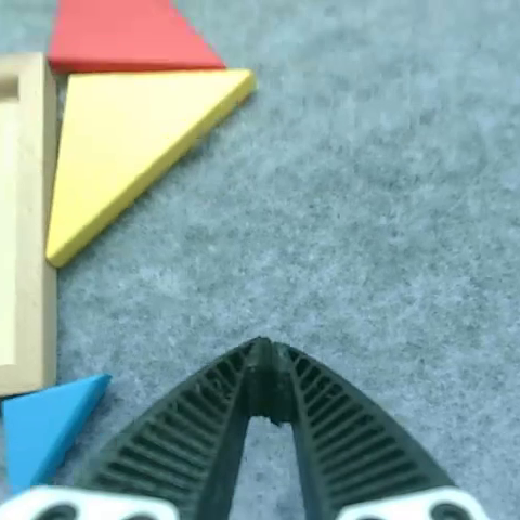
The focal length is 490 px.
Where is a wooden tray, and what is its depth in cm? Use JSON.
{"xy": [0, 100], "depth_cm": 18.0}
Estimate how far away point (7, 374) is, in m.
0.155
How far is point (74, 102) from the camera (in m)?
0.175
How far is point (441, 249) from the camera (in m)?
0.164
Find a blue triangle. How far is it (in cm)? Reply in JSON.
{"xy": [46, 419], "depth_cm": 14.9}
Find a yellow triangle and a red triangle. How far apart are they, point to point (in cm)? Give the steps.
Yellow triangle: at (132, 124), depth ≈ 17.2 cm
Red triangle: at (101, 35), depth ≈ 18.0 cm
Difference across the image ≈ 3.8 cm
Depth difference = 18.0 − 17.2 = 0.8 cm
Straight-line distance = √(difference across the image² + depth difference²) = √(3.8² + 0.8²) = 3.9 cm
